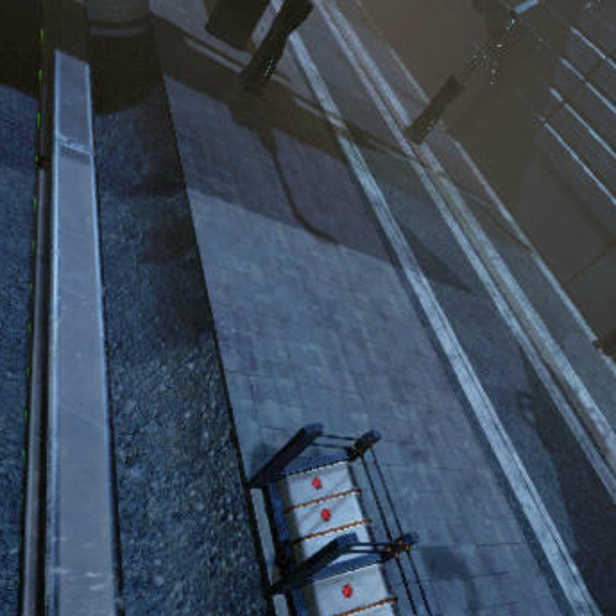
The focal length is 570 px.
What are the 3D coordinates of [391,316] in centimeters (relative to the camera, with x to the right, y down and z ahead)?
(167, 20, 1126)

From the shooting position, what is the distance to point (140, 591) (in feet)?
19.7

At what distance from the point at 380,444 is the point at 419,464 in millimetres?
766

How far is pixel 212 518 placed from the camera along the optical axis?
21.3ft

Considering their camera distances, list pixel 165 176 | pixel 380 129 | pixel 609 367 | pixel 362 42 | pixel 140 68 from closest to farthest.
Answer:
pixel 165 176 → pixel 140 68 → pixel 609 367 → pixel 380 129 → pixel 362 42

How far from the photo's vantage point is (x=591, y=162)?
65.9 ft

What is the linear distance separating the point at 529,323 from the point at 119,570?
13.0 m

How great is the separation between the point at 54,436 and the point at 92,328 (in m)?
1.66

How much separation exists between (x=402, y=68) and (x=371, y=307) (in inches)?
862

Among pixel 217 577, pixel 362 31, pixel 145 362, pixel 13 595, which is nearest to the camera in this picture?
pixel 13 595

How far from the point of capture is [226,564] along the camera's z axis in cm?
614

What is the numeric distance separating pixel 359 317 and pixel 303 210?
9.62 feet

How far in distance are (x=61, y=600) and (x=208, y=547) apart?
169 cm

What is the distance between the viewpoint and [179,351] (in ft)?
26.6

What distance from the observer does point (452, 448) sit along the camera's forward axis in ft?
30.8

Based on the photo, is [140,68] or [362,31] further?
[362,31]

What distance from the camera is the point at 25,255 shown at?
8498 millimetres

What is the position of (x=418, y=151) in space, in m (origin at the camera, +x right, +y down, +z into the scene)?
(3.95, -5.48, 20.54)

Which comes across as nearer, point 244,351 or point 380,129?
point 244,351

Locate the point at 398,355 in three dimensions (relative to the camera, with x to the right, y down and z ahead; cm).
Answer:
(168, 90, 1041)

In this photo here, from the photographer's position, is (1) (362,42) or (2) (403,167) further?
(1) (362,42)

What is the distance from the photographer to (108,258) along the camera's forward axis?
9257mm

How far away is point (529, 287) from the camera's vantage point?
17755mm
